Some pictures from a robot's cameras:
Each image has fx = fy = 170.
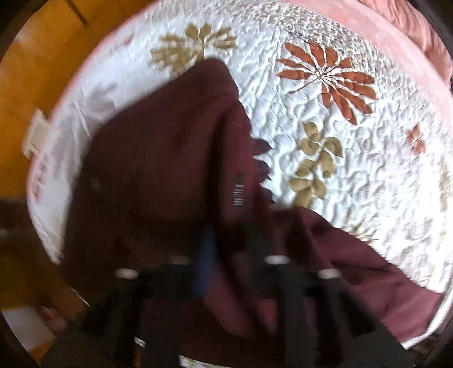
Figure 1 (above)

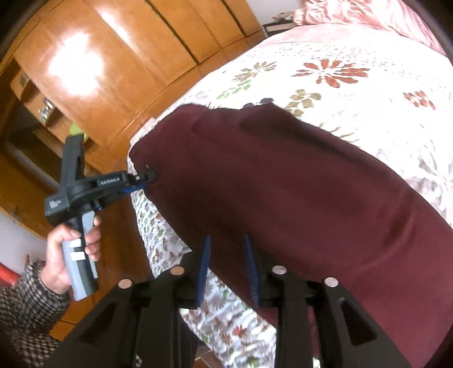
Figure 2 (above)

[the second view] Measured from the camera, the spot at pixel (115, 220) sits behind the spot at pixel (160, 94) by 27cm.
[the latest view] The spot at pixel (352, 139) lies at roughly 16cm from the camera.
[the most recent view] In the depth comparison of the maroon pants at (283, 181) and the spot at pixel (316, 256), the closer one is the spot at pixel (316, 256).
